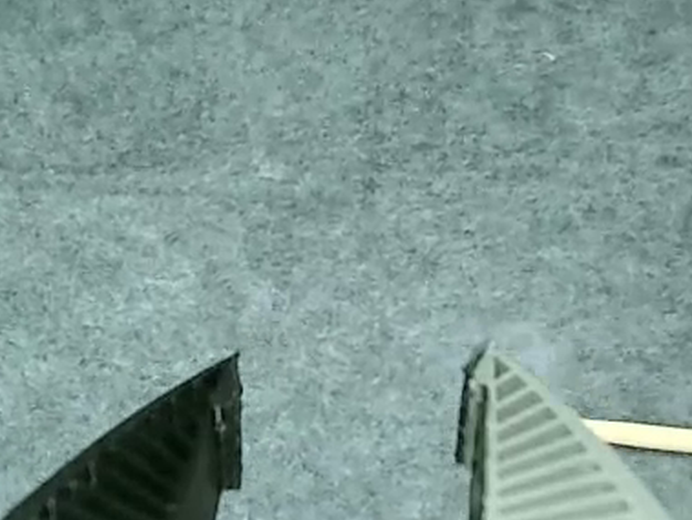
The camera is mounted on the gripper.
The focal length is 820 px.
[request] Estimate the distance between the camera and the point at (402, 519). (in centimetres)
[reply] 21.5 cm
[request] Tell me the distance from the viewpoint to the point at (464, 114). (in centimetres)
[reply] 18.9 cm
[request] i need the depth for the point at (515, 37)
(in centimetres)
[reply] 18.4 cm
